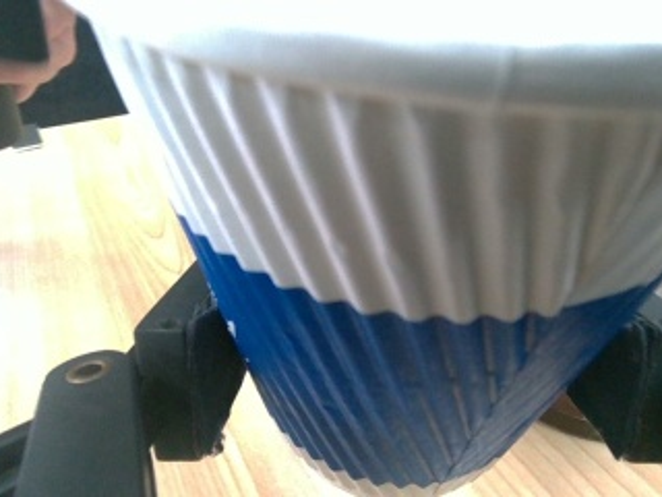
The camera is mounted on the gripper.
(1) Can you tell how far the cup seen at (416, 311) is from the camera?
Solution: 4.7 centimeters
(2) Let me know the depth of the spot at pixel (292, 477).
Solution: 16.5 centimeters
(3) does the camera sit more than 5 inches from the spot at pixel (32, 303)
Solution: yes
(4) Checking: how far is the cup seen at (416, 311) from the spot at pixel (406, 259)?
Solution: 0.7 centimeters
